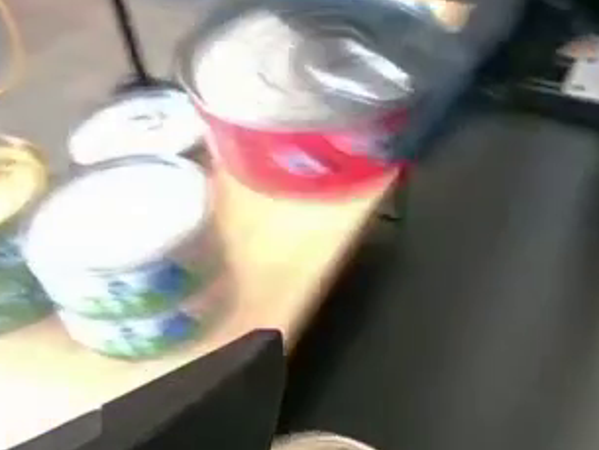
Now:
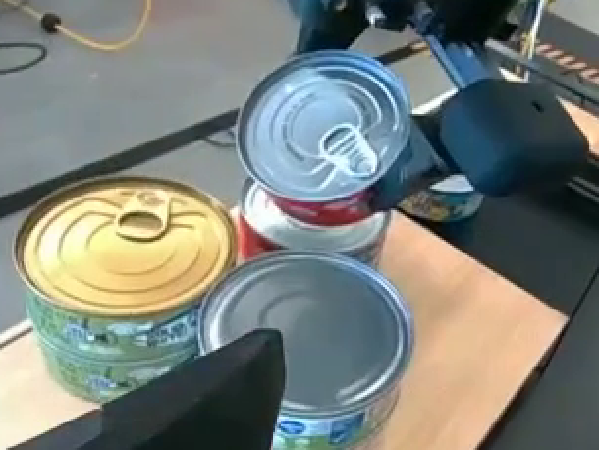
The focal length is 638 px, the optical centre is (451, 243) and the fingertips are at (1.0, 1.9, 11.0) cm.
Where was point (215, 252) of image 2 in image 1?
[29, 182]
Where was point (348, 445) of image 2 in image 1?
[183, 295]
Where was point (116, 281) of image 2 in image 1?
out of view
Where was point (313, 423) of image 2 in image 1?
[132, 279]
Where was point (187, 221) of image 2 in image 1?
[3, 167]
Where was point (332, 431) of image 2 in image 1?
[155, 284]
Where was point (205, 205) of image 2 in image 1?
[14, 149]
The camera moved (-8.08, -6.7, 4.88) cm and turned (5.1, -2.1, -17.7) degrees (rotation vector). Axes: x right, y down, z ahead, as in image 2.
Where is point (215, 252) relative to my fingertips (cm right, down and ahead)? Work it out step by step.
Match in image 1: (29, 182)
Lens distortion: small
With the camera's turn undone = (29, 182) rotated by (-5.1, 2.1, 17.7) degrees = (95, 121)
Disparity in y = 121 − 252 = -131 px
Pixels from centre = 121 − 243 = -122 px
Depth = (focal length × move down − pixels from centre × move ahead) / disparity = (638 × (-6.7) − (-122) × 4.88) / (-131) = (-4274.6 − (-595.36)) / (-131) = -3679.24 / (-131) = 28.1 cm
Right of the camera = (x − centre x) × depth / focal length = (215 − 451) × 28.1 / 638 = -10.4 cm
Down from the camera = (y − centre y) × depth / focal length = (252 − 243) × 28.1 / 638 = 0.4 cm
Offset = (right, down, depth) − fingertips = (-10.4, 0.4, 28.1) − (1.0, 1.9, 11.0) = (-11.4, -1.5, 17.1) cm
Between the fingers? no
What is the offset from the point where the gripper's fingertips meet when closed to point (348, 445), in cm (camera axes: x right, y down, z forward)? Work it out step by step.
Match in image 1: (183, 295)
Lens distortion: small
With the camera's turn undone = (183, 295) rotated by (-5.1, 2.1, 17.7) degrees = (197, 271)
Disparity in y = 271 − 445 = -174 px
Pixels from centre = 271 − 243 = 28 px
Depth = (focal length × move down − pixels from centre × move ahead) / disparity = (638 × (-6.7) − 28 × 4.88) / (-174) = (-4274.6 − 136.64) / (-174) = -4411.24 / (-174) = 25.4 cm
Right of the camera = (x − centre x) × depth / focal length = (348 − 451) × 25.4 / 638 = -4.1 cm
Down from the camera = (y − centre y) × depth / focal length = (445 − 243) × 25.4 / 638 = 8.0 cm
Offset = (right, down, depth) − fingertips = (-4.1, 8.0, 25.4) − (1.0, 1.9, 11.0) = (-5.1, 6.1, 14.4) cm
Between the fingers? no
